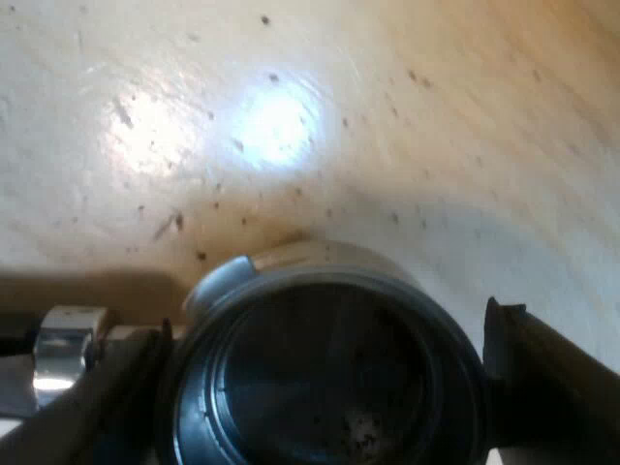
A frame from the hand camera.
| front-most of the point at (302, 200), the point at (161, 404) | point at (161, 404) |
| the point at (347, 140)–the point at (508, 116) distance (cm) | 4 |
| the point at (508, 116) range from camera (cm) | 13 |
| range the point at (161, 404) to the point at (219, 249) (cm) | 5 |
| the point at (219, 249) range from camera (cm) | 14 |
| depth reading for the point at (347, 140) (cm) | 13 |
